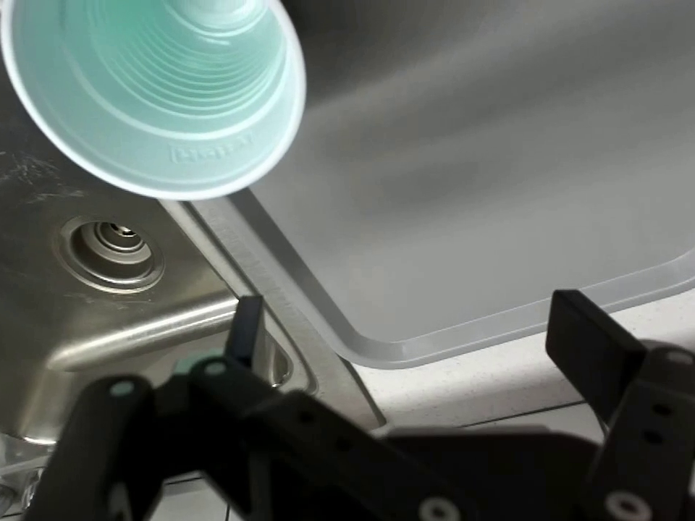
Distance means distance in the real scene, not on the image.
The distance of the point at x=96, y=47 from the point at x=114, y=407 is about 156 mm.
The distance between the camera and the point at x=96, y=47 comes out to 195 mm.
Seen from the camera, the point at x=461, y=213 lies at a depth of 360 mm.
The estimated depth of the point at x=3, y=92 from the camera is 415 mm.
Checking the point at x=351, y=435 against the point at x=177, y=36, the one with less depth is the point at x=351, y=435.
